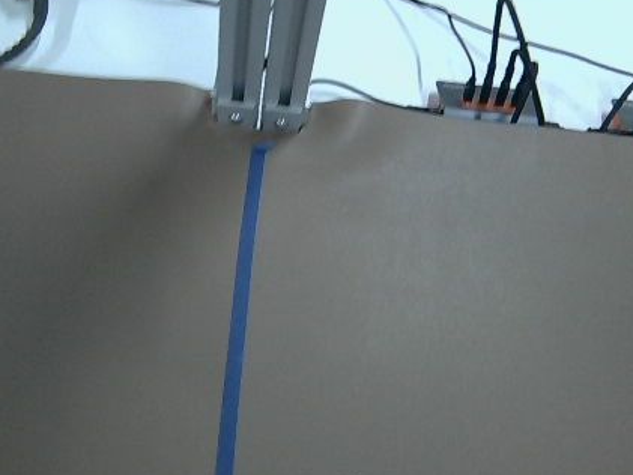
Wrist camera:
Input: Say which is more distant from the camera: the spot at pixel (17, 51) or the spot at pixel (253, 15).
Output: spot at pixel (17, 51)
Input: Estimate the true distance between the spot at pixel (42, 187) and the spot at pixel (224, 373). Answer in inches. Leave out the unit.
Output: 7.0
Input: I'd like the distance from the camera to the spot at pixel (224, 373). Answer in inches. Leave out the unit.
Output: 16.5
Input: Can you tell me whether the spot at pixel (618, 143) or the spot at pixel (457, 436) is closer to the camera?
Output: spot at pixel (457, 436)
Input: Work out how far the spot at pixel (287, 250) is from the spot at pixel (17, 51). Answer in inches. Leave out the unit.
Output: 13.5
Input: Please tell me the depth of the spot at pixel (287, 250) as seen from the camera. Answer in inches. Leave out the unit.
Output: 18.2
